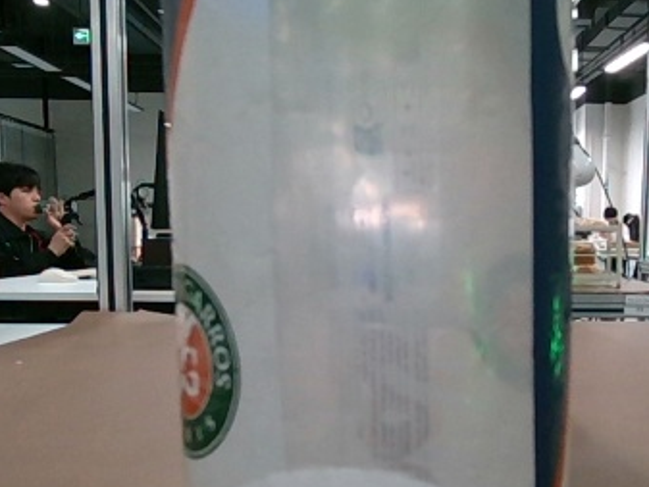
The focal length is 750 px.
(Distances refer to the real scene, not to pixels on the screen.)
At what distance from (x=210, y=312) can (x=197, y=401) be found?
15 millimetres

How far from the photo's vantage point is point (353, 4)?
0.101 meters

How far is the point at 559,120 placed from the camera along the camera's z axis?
10.9cm

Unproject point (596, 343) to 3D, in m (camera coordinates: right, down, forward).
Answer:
(0.341, 0.125, 0.898)

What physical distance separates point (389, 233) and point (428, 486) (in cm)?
3.5

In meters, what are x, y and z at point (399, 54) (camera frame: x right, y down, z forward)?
(0.010, -0.025, 0.101)

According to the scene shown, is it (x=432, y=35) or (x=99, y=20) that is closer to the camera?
(x=432, y=35)

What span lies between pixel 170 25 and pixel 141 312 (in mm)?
1159

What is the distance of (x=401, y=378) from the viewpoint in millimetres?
101

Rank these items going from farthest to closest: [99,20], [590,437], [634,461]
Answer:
[99,20], [590,437], [634,461]

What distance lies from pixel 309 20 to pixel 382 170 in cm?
2.2

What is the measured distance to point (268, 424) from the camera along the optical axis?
105mm

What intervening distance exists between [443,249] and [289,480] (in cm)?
3.9

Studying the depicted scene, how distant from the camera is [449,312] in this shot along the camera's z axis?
0.101m

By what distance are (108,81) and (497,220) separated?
1175mm

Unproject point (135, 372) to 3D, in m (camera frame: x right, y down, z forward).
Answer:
(-0.179, 0.125, 0.740)

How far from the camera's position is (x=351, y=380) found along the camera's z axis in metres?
0.102

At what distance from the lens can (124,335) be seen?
0.993 m

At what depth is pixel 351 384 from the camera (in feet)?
0.333

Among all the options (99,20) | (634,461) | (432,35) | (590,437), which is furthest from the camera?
(99,20)

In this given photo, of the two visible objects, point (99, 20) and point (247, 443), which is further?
point (99, 20)

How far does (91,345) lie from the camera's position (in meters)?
0.905

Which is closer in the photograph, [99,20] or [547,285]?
[547,285]
